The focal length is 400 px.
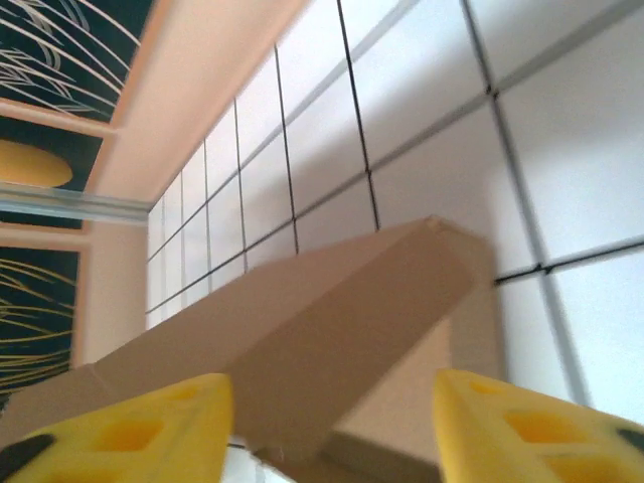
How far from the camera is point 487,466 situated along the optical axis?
0.064m

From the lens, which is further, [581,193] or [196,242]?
[196,242]

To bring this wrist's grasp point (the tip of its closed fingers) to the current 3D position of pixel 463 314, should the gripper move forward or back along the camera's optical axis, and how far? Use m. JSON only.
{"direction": "forward", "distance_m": 0.111}

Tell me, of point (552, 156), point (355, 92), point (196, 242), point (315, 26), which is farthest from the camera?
point (196, 242)

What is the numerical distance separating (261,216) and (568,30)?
301mm

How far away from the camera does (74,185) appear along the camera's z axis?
73.8 centimetres

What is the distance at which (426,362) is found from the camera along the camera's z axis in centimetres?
23.0

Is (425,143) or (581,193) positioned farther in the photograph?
(425,143)

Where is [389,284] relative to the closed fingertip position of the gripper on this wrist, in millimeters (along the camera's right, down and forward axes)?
(26, -19, 70)

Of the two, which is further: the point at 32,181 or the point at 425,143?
the point at 32,181

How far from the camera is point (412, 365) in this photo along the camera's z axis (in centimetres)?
23.7

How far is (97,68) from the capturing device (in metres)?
0.476

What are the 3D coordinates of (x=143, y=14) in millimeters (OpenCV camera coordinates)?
(-186, -242, 411)

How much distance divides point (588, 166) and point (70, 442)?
0.680ft

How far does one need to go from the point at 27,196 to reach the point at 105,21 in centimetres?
46.2

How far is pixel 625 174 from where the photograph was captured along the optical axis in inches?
6.51

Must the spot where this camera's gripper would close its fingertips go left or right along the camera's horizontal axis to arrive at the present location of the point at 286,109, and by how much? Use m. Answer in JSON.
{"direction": "left", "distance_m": 0.037}

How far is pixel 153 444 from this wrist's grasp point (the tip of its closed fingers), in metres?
0.042

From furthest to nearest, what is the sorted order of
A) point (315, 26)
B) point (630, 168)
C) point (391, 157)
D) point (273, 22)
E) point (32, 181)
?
point (32, 181)
point (273, 22)
point (315, 26)
point (391, 157)
point (630, 168)

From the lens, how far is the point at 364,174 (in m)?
0.294

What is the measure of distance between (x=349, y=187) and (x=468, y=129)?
103 mm

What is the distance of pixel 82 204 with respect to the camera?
0.777 m

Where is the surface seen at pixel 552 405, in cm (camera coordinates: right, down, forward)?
(4.1, 2.9, 7.1)

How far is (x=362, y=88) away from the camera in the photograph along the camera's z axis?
304 millimetres

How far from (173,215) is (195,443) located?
2.076 feet

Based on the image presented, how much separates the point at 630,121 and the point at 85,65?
21.15 inches

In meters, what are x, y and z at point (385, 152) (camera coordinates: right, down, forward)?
(0.045, -0.065, 0.279)
